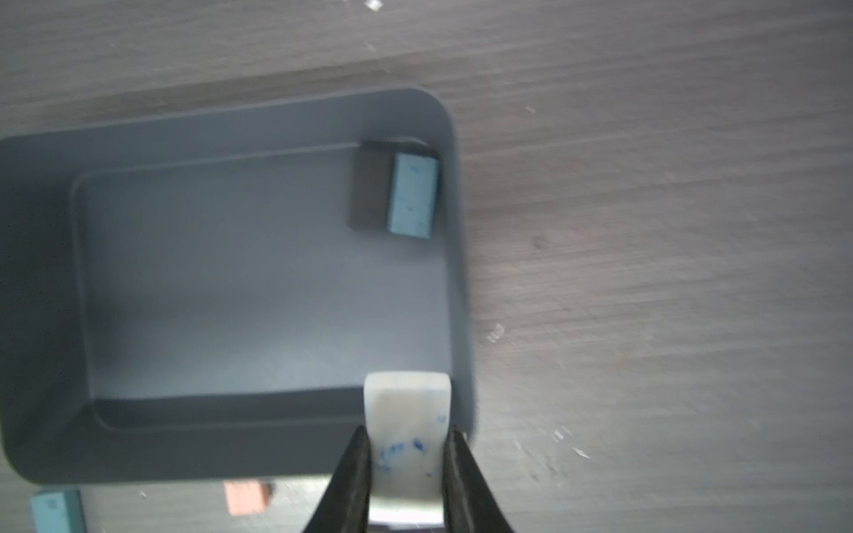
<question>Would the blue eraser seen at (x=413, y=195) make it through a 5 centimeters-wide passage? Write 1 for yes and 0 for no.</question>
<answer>1</answer>
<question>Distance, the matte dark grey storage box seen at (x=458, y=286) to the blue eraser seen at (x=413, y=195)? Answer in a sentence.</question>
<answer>Taking depth into account, the matte dark grey storage box seen at (x=458, y=286) and the blue eraser seen at (x=413, y=195) are 5.8 centimeters apart.</answer>
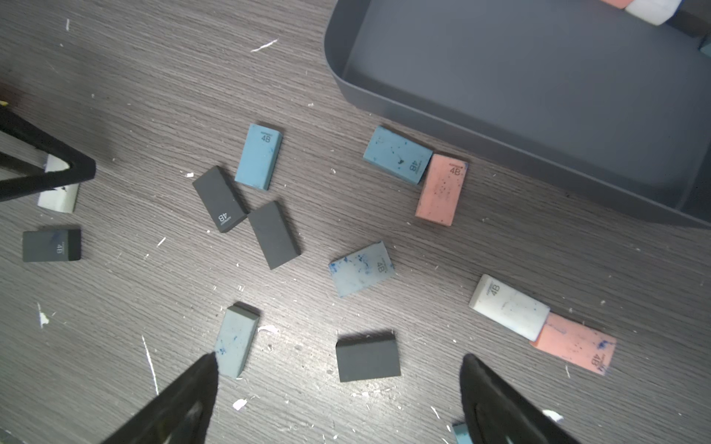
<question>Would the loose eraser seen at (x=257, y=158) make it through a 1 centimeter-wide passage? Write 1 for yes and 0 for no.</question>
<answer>0</answer>
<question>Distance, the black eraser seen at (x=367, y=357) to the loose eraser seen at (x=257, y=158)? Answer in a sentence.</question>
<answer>Taking depth into account, the black eraser seen at (x=367, y=357) and the loose eraser seen at (x=257, y=158) are 16.1 centimeters apart.</answer>
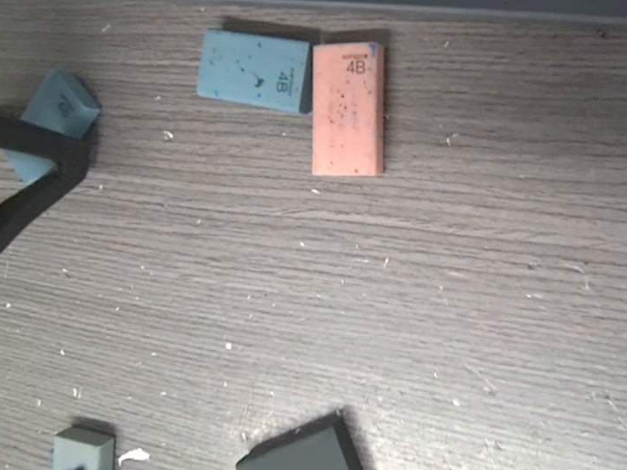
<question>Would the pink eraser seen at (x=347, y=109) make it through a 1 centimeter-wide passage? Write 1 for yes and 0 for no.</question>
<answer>0</answer>
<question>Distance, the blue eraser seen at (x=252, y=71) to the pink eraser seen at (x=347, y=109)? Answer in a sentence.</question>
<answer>Taking depth into account, the blue eraser seen at (x=252, y=71) and the pink eraser seen at (x=347, y=109) are 4.0 centimeters apart.</answer>
